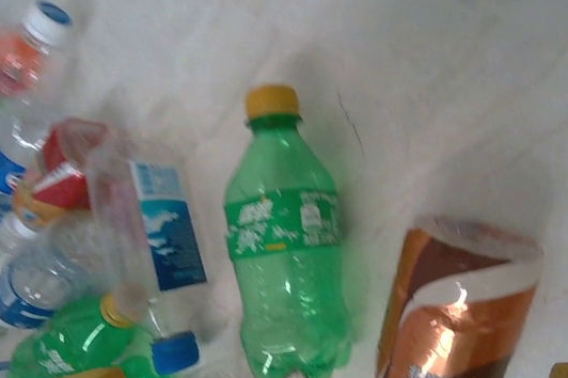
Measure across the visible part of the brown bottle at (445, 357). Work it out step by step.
Actual size ≈ 5.4 cm
Edge pixels: (379, 341), (504, 373)
Size in pixels = sqrt((504 - 379)^2 + (373 - 341)^2) = 129 px
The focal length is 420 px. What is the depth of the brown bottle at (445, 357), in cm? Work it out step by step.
Depth = focal length * actual size / size in pixels = 420 * 5.4 / 129 = 17.6 cm
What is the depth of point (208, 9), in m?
0.304
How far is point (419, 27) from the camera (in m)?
0.226
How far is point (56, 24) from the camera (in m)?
0.347
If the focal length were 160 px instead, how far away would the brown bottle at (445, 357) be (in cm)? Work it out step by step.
Depth = focal length * actual size / size in pixels = 160 * 5.4 / 129 = 6.7 cm
